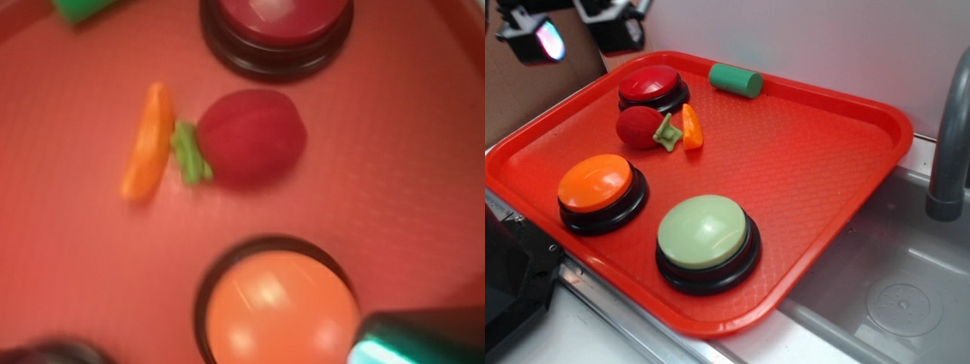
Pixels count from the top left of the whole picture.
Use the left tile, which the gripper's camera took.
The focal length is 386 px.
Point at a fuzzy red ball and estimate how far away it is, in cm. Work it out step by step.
Location: (253, 135)
Endpoints: (207, 159), (299, 117)
Apparent size = sqrt((299 - 207)**2 + (159 - 117)**2) = 101 px
Actual size ~ 5.4 cm
Distance from the camera = focal length * actual size / apparent size = 386 * 5.4 / 101 = 20.6 cm
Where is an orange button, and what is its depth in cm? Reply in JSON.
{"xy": [280, 325], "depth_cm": 18.4}
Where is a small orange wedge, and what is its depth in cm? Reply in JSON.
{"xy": [148, 143], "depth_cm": 21.5}
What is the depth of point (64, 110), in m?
0.236
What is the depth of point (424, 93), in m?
0.231
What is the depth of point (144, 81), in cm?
23.5
